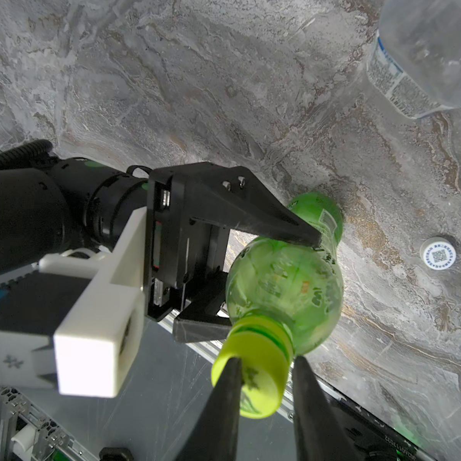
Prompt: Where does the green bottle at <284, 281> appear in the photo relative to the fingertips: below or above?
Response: above

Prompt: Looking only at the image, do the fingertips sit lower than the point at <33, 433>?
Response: no

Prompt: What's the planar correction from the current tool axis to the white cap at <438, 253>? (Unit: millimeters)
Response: right 171, then down 54

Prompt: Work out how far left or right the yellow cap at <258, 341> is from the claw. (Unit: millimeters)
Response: left 5

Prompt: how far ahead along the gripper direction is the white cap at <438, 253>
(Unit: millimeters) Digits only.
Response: 163

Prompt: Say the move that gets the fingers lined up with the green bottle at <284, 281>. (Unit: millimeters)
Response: right 7, then up 3

